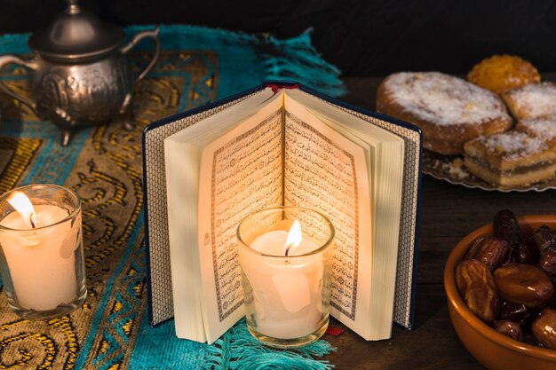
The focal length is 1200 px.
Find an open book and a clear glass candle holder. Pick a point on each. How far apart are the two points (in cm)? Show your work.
Open book: pixel (268, 176), depth ≈ 74.0 cm
Clear glass candle holder: pixel (287, 274), depth ≈ 68.9 cm
Difference in the image plane ≈ 5.8 cm
Depth difference = 74.0 - 68.9 = 5.1 cm
Distance = √(difference in the image plane² + depth difference²) = √(5.8² + 5.1²) = 7.7 cm
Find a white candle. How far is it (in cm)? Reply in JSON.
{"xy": [284, 286], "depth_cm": 69.2}
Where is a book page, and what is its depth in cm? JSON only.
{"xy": [230, 202], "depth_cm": 71.6}
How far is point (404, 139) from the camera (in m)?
0.69
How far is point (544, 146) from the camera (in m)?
0.91
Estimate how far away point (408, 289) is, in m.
0.72
